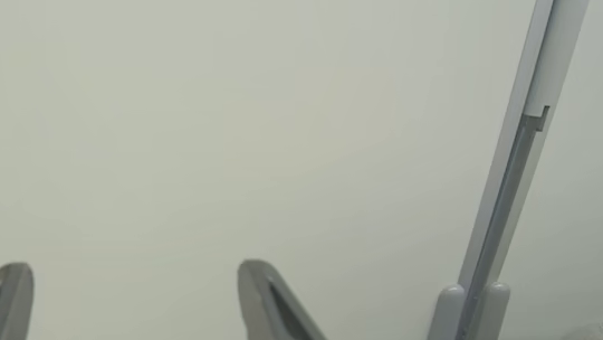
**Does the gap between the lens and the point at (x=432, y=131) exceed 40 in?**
No

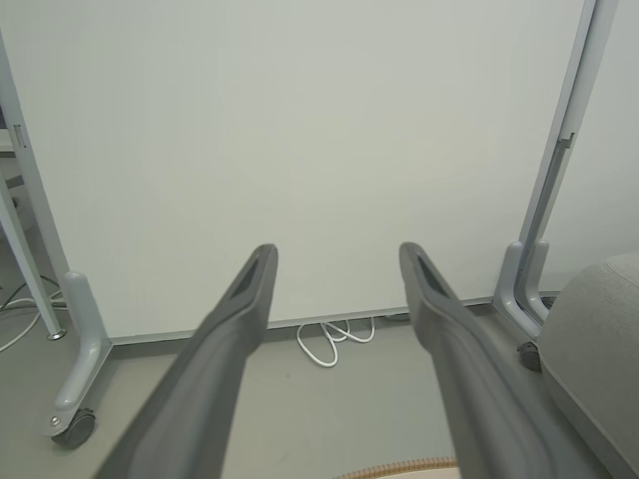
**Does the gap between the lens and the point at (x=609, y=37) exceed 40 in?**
No

